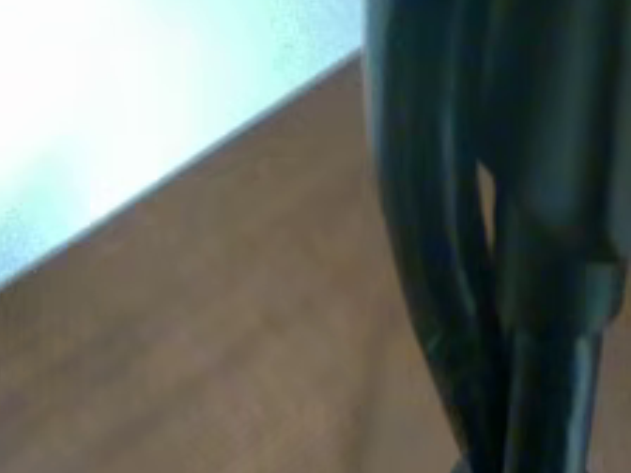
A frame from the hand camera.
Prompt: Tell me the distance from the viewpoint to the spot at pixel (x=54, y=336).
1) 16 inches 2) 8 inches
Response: 1)

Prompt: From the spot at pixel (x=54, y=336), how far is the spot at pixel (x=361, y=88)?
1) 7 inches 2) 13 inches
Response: 1)

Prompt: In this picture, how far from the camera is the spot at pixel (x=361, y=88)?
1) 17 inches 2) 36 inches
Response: 1)

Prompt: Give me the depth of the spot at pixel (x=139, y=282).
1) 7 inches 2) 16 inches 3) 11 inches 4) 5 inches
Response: 2)

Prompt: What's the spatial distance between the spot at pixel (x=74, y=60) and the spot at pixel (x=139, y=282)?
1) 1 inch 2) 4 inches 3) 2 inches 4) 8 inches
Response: 2)

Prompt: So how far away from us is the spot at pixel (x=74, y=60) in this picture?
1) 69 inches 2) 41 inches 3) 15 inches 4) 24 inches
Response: 3)

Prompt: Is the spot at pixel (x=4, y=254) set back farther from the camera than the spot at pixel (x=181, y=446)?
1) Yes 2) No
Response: 1)

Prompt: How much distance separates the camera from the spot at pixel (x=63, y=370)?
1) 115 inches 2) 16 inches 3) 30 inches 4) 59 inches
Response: 2)

